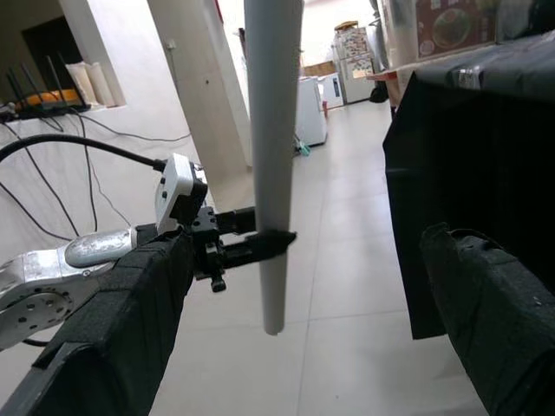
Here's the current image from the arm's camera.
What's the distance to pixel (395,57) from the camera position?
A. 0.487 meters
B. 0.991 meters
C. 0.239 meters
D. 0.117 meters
B

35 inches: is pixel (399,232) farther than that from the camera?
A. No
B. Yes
A

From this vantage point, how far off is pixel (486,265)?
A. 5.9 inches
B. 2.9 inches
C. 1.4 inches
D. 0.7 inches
B

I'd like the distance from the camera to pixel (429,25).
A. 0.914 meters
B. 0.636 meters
A

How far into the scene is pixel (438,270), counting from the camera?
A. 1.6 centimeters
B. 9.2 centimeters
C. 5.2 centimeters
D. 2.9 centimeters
B

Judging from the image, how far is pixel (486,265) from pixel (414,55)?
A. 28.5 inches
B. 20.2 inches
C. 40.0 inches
C

